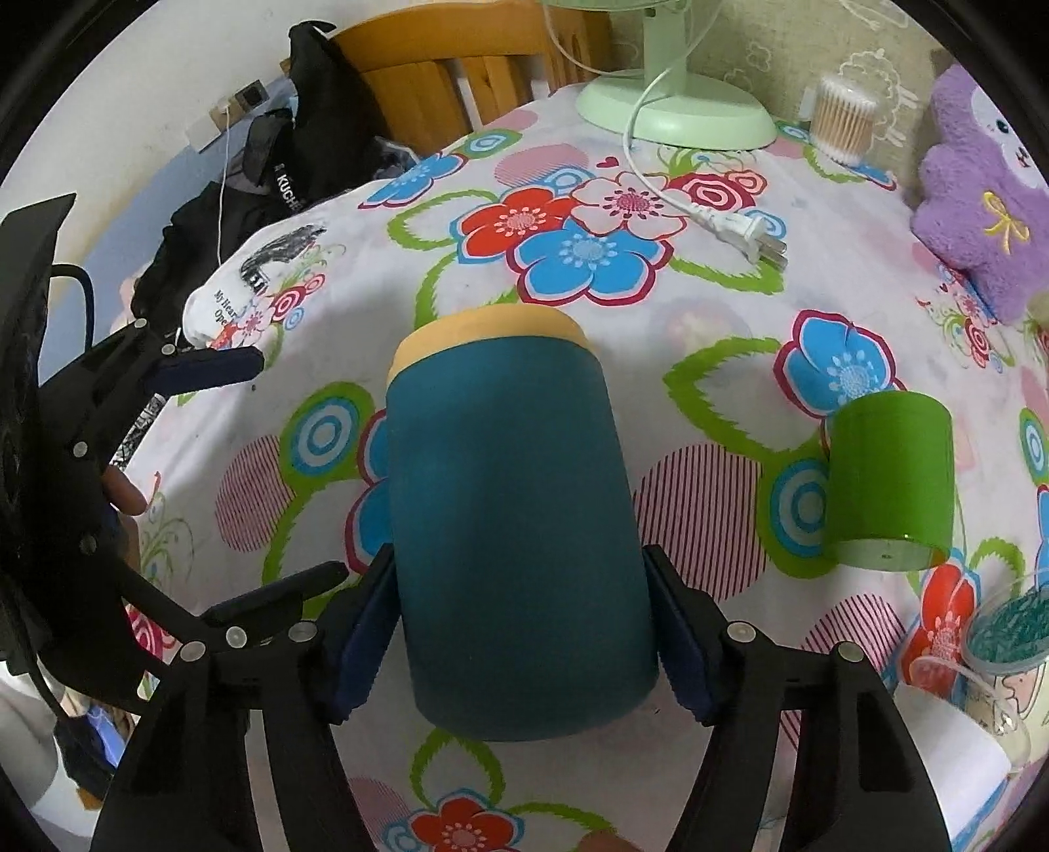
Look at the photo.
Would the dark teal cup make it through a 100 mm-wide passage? Yes
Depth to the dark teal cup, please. 83 mm
